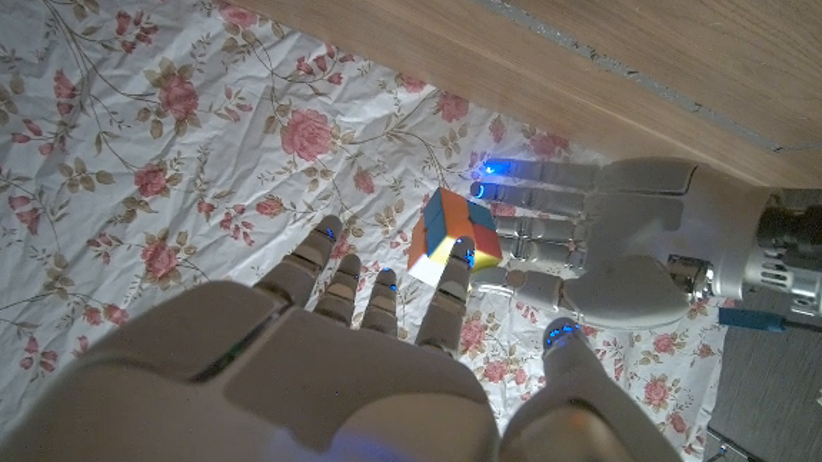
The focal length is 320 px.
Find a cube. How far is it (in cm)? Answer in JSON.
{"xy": [453, 218], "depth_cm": 22.7}
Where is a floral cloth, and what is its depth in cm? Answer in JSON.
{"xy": [167, 128], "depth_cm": 49.7}
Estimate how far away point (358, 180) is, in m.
0.580
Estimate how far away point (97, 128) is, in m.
0.477
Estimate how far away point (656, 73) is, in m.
0.367
